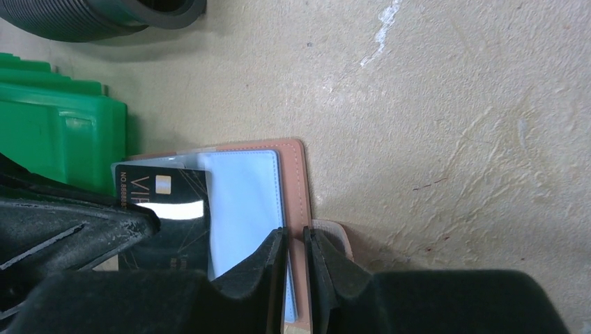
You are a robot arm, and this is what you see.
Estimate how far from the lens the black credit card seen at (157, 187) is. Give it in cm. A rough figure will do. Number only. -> 18
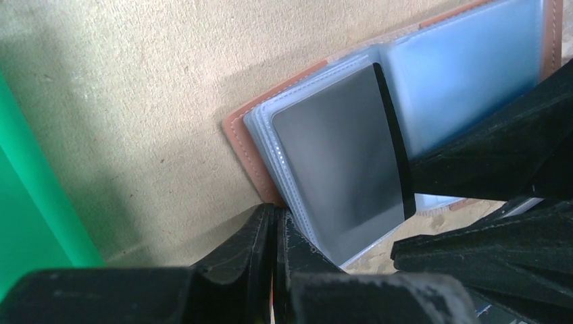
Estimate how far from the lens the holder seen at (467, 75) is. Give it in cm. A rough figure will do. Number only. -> 13
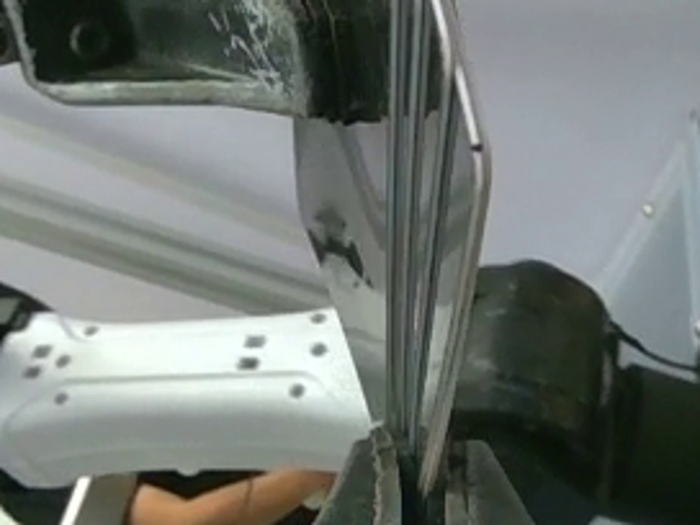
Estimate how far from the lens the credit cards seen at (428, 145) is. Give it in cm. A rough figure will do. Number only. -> 13
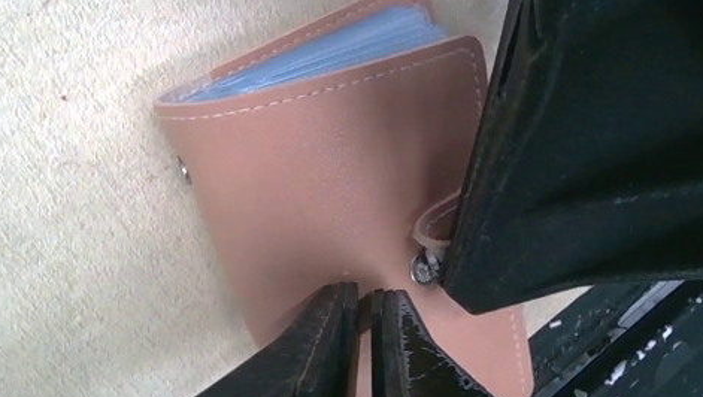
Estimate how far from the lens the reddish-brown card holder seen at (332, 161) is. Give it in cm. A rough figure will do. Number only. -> 14
